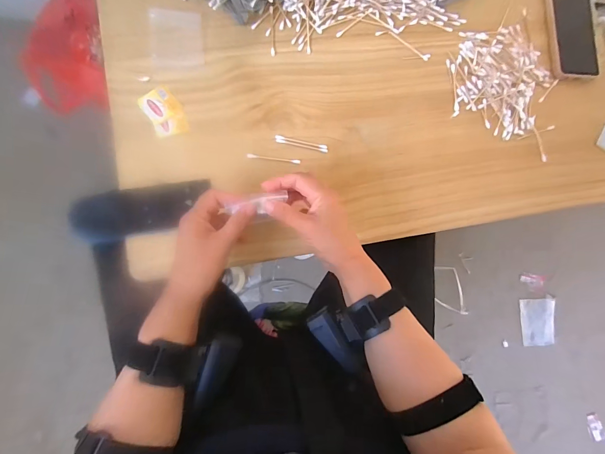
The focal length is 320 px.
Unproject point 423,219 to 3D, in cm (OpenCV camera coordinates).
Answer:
(17.6, -1.1, 45.9)

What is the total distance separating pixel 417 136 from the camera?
1.536ft

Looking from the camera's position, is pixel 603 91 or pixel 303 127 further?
pixel 603 91

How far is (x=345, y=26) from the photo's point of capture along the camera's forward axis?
1.526 ft

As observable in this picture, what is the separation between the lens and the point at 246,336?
1.513 ft

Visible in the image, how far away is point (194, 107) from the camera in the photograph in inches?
16.65

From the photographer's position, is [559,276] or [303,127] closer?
[303,127]

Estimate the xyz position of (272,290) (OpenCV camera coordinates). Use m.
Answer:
(-0.087, 0.183, 0.907)

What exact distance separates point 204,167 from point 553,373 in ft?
4.397

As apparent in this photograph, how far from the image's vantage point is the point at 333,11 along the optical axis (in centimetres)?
45.7

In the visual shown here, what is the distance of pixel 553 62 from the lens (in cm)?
50.9

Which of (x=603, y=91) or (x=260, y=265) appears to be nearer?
(x=603, y=91)

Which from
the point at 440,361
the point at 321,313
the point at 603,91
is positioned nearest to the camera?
the point at 440,361

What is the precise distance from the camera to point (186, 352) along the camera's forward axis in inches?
11.58

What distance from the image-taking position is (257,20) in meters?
0.451

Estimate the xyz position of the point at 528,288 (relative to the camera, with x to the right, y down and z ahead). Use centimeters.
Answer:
(76.0, 20.9, 106.2)

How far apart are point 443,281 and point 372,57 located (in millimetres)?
795

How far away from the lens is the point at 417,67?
18.74 inches

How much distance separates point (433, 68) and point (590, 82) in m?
0.271

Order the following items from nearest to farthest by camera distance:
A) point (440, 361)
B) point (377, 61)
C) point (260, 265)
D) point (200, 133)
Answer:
point (440, 361)
point (200, 133)
point (377, 61)
point (260, 265)

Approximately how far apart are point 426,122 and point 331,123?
14.7cm

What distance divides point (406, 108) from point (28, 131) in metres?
1.187

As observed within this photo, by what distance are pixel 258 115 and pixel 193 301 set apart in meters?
0.263
